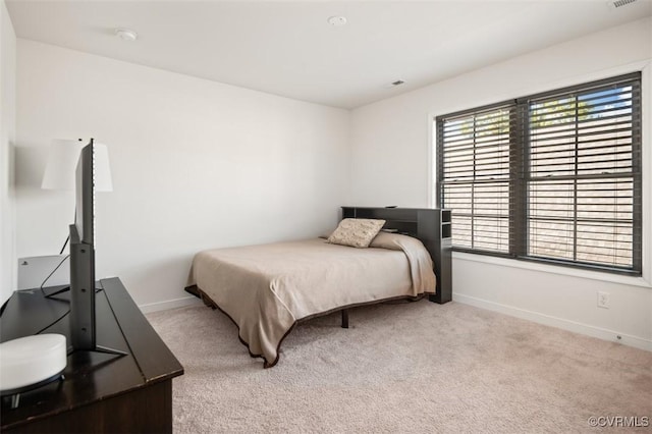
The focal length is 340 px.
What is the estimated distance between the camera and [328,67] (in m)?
3.41

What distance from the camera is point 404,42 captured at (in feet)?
9.44

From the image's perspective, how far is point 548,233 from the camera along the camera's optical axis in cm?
313

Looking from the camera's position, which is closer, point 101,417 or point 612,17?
point 101,417

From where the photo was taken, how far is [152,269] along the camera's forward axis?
136 inches

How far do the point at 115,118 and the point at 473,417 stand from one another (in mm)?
3668

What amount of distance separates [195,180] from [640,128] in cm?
395

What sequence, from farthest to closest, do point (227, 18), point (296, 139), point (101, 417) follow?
point (296, 139), point (227, 18), point (101, 417)

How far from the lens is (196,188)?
3701mm

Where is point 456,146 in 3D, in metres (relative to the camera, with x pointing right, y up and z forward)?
(1.46, 0.79, 3.83)

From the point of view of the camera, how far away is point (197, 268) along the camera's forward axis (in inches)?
134

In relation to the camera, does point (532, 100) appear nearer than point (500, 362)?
No

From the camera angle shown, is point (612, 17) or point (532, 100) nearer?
point (612, 17)

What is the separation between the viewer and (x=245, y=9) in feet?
7.81

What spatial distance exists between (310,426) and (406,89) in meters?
3.67

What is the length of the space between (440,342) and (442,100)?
261cm

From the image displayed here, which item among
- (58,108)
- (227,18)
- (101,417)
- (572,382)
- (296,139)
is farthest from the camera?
(296,139)

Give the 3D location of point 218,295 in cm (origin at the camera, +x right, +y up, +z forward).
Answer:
(-89, -66, 285)

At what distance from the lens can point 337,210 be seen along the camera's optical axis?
5.00 meters

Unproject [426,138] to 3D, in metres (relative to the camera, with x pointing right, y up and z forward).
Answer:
(1.18, 0.92, 4.01)

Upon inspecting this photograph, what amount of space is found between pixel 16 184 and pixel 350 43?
9.76 feet

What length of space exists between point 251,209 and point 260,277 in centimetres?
183

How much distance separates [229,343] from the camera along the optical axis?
2664 mm
